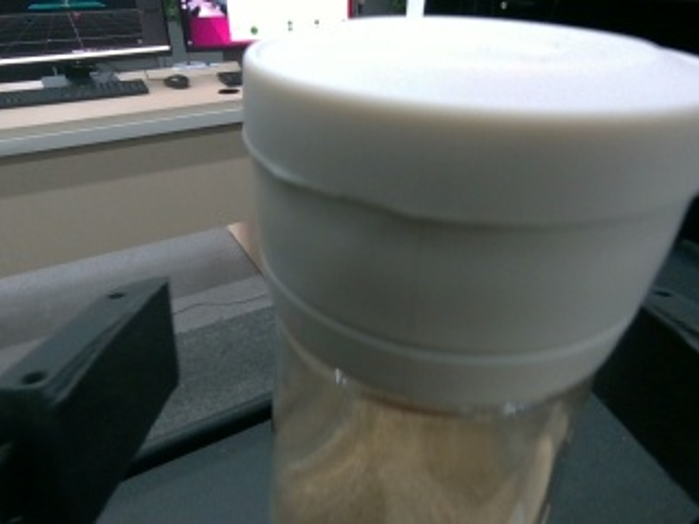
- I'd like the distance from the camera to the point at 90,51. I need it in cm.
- 261.4cm
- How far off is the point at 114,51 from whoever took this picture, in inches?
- 105.1in
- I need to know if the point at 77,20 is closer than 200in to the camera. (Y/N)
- Y
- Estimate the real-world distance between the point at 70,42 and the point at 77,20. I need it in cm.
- 12.0cm
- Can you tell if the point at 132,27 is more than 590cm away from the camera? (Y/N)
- N
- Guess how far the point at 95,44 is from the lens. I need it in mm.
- 2611mm
